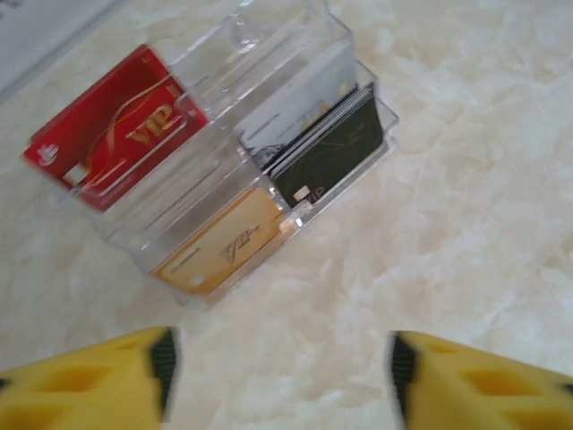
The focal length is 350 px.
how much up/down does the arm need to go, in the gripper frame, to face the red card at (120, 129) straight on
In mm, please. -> Up 29 mm
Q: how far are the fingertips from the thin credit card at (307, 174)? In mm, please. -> 157 mm
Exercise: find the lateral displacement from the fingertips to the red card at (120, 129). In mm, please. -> Left 94 mm
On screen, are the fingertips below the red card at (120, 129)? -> Yes
